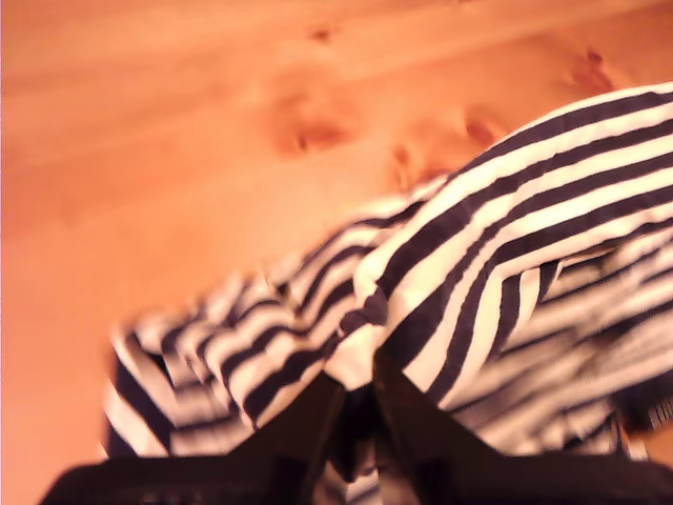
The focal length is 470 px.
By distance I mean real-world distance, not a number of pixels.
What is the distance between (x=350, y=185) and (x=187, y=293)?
123 mm

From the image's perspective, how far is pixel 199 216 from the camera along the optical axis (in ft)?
0.931

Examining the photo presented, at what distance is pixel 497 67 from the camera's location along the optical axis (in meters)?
0.381

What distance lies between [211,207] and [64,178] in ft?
0.273

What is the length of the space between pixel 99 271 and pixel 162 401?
8.0 cm

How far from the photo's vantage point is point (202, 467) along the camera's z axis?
5.7 centimetres

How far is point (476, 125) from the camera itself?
35.6 cm

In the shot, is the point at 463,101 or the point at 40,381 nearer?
the point at 40,381

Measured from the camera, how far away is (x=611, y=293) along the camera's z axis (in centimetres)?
30.8

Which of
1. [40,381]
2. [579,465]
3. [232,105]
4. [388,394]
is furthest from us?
[232,105]

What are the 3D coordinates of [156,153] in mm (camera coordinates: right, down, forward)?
(-118, -67, 293)

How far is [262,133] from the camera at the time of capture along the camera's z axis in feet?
1.028

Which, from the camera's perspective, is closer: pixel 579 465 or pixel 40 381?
pixel 579 465

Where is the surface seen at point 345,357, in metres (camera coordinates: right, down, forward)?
(-0.001, 0.023, 0.116)

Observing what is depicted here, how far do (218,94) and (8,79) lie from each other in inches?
4.89

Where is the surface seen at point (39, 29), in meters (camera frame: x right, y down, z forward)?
(-0.200, -0.151, 0.307)

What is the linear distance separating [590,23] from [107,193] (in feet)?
1.381

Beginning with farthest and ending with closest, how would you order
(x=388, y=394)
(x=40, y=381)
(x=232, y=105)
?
(x=232, y=105), (x=40, y=381), (x=388, y=394)

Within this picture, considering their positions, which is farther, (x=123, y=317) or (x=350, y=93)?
(x=350, y=93)

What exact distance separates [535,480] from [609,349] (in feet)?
0.945

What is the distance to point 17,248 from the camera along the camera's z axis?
25.6 cm

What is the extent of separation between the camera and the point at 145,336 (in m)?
0.253

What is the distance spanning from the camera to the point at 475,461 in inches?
2.26
